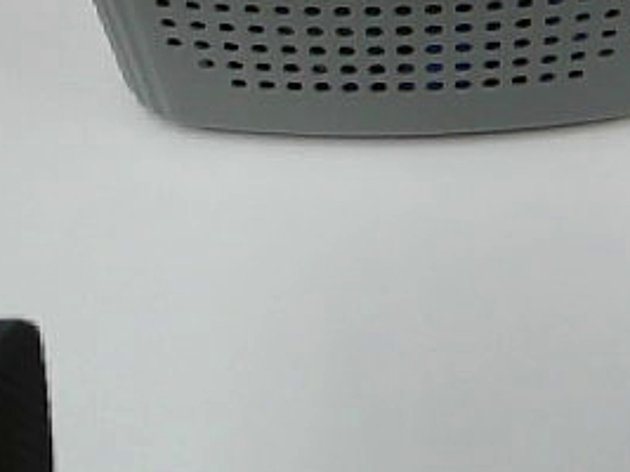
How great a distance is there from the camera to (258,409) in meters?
0.393

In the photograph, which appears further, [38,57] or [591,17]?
[38,57]

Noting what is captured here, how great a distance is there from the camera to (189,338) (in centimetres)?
41.0

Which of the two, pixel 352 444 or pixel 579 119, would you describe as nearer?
pixel 352 444

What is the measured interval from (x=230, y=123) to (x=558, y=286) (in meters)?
0.138

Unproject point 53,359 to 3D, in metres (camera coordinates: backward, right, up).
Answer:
(-0.410, -0.088, -0.041)

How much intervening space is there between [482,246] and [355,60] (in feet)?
0.267

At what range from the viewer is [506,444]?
1.238 ft

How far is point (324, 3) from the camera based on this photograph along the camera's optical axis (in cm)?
38.1

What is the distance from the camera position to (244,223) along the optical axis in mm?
434

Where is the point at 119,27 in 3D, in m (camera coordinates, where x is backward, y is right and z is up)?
(-0.412, -0.069, 0.074)

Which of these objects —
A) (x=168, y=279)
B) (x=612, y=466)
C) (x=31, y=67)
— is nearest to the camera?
(x=612, y=466)

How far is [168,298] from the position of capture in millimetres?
419

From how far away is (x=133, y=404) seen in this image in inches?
15.68

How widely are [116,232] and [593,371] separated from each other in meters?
0.177

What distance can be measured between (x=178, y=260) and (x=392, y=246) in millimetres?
77

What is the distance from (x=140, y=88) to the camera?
1.450 ft

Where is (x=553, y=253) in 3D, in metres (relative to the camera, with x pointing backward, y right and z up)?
(-0.414, 0.085, -0.006)

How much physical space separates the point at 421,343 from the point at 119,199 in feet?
0.422

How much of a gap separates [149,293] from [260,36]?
9.9 cm

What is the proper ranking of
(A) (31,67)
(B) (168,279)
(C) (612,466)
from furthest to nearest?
(A) (31,67) > (B) (168,279) > (C) (612,466)

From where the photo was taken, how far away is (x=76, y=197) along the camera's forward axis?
0.448m

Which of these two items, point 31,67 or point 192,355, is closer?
point 192,355
